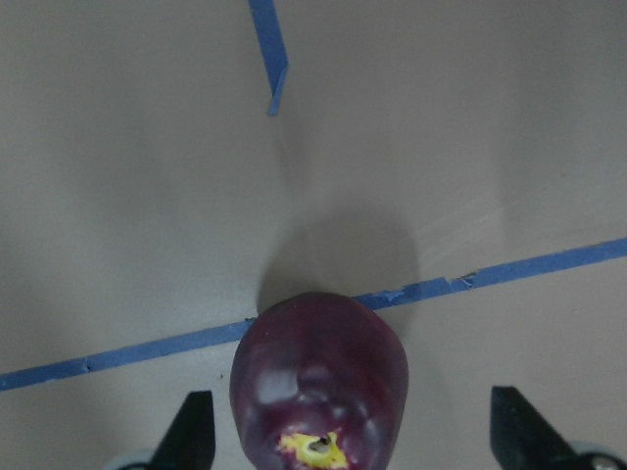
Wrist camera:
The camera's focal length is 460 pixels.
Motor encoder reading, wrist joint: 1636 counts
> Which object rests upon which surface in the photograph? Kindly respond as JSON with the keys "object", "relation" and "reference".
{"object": "dark purple, rounded, fruit-like object", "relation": "on", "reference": "flat greyish surface"}
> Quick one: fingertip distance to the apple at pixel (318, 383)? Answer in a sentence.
The straight-line distance between the gripper tips and the apple at pixel (318, 383) is 12 mm.
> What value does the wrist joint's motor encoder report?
1636 counts
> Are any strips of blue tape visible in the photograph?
Yes, there are.
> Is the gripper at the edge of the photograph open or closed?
The gripper is open.
